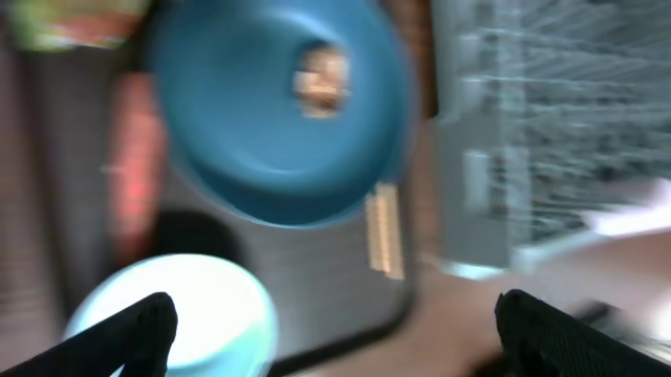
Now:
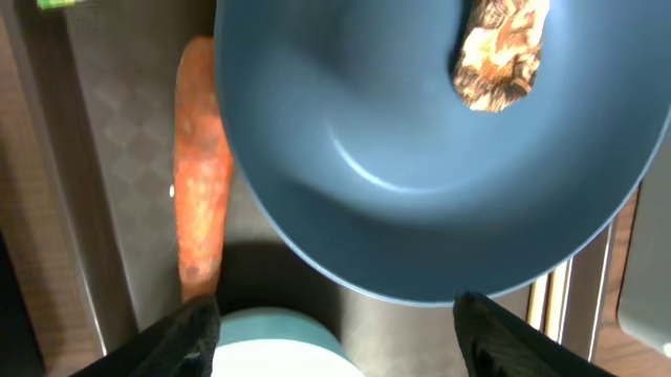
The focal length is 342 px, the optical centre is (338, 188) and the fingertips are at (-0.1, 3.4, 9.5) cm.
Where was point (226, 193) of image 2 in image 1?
[159, 168]
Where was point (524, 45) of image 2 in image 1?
[334, 82]
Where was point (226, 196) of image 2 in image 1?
[159, 170]
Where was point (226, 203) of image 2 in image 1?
[159, 177]
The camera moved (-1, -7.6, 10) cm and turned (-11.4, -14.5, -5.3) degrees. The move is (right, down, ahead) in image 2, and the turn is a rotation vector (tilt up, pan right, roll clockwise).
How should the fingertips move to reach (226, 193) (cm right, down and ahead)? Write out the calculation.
Match in image 1: (159, 168)
Lens distortion: small
Without the rotation = (159, 168) rotated by (11.4, 14.5, 5.3) degrees = (260, 91)
Disparity in y = 91 - 193 = -102 px
Pixels from centre = 91 - 188 = -97 px
Depth = (focal length * move down - pixels from centre * move ahead) / disparity = (342 * (-7.6) - (-97) * 10) / (-102) = (-2599.2 - (-970)) / (-102) = -1629.2 / (-102) = 16.0 cm
Right of the camera = (x - centre x) * depth / focal length = (226 - 338) * 16.0 / 342 = -5.2 cm
Down from the camera = (y - centre y) * depth / focal length = (193 - 188) * 16.0 / 342 = 0.2 cm
Offset = (right, down, depth) - fingertips = (-5.2, 0.2, 16.0) - (-0.1, 3.4, 9.5) = (-5.1, -3.2, 6.5) cm
Between the fingers? no
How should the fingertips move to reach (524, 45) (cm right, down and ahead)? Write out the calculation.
Match in image 1: (334, 82)
Lens distortion: small
Without the rotation = (334, 82) rotated by (11.4, 14.5, 5.3) degrees = (441, 0)
Disparity in x = 441 - 524 = -83 px
Pixels from centre = 441 - 338 = 103 px
Depth = (focal length * move right - pixels from centre * move ahead) / disparity = (342 * (-1) - 103 * 10) / (-83) = (-342 - 1030) / (-83) = -1372 / (-83) = 16.5 cm
Right of the camera: about 9.1 cm
Down from the camera: about -7.0 cm
Offset = (right, down, depth) - fingertips = (9.1, -7.0, 16.5) - (-0.1, 3.4, 9.5) = (9.2, -10.4, 7.0) cm
Between the fingers? no
